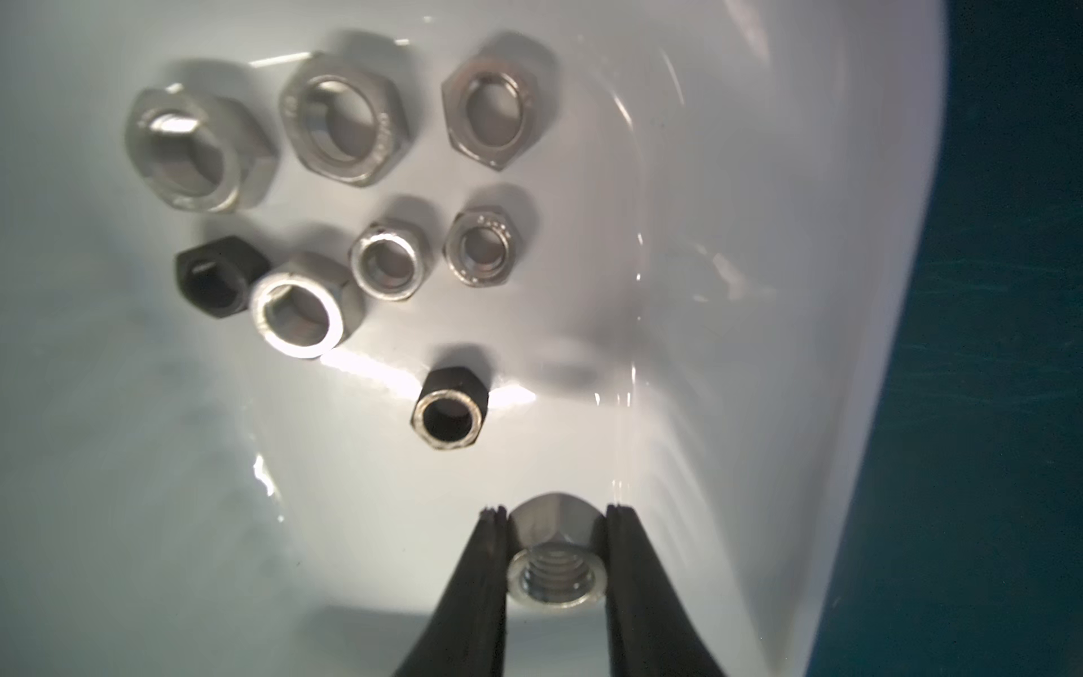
Operator: What's the distance to the hex nut located at column 453, row 400 from the camera position? A rough figure will do. Reply in plain English.
Robot: The estimated depth of the hex nut located at column 453, row 400 from the camera is 11 centimeters.
Operator: How wide is the hex nut located at column 453, row 400 where the fingers would close on it? A rough figure will do. Reply in plain English.
Robot: Width-wise, the hex nut located at column 453, row 400 comes in at 2 centimeters.
